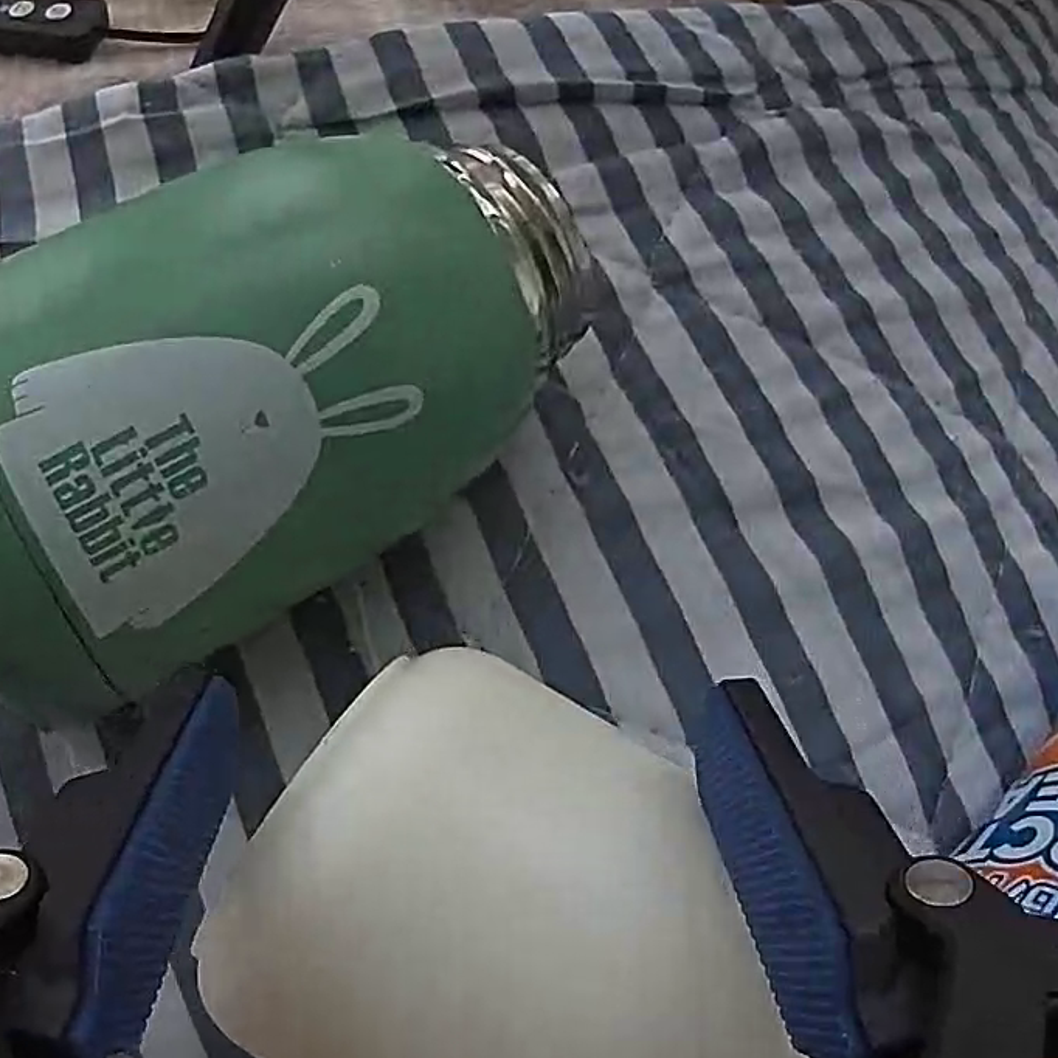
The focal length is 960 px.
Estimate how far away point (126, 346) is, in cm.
12.8
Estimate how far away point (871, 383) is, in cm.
22.5
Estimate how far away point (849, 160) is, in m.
0.261
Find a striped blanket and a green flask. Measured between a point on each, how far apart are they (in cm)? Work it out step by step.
Striped blanket: pixel (992, 298), depth ≈ 24.6 cm
Green flask: pixel (182, 410), depth ≈ 12.9 cm
Gap across the image ≈ 19.5 cm
Depth gap = 24.6 − 12.9 = 11.7 cm
Total distance = √(gap across the image² + depth gap²) = √(19.5² + 11.7²) = 22.7 cm
